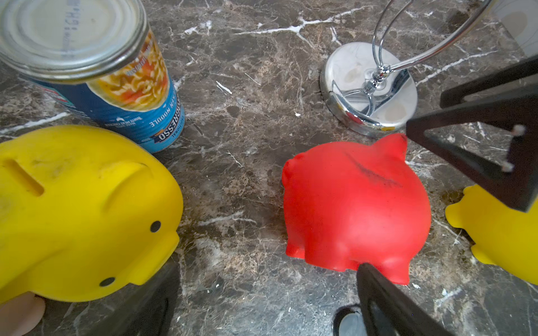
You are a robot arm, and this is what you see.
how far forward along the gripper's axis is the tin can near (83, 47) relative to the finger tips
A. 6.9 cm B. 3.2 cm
A.
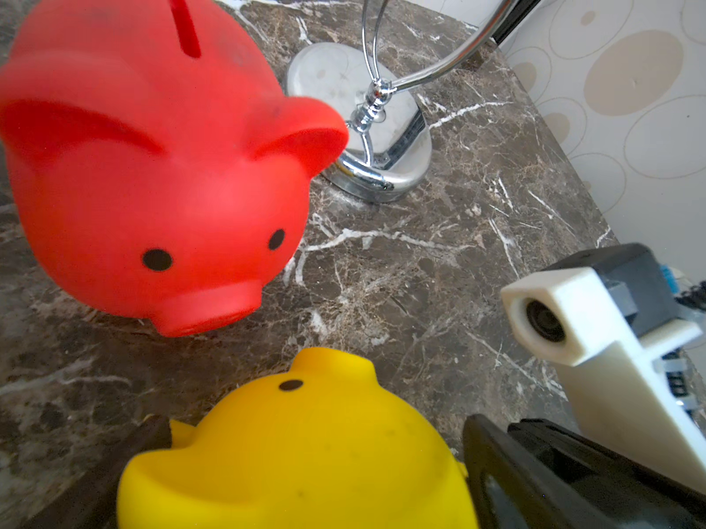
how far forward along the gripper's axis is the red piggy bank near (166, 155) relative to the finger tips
1.3 cm
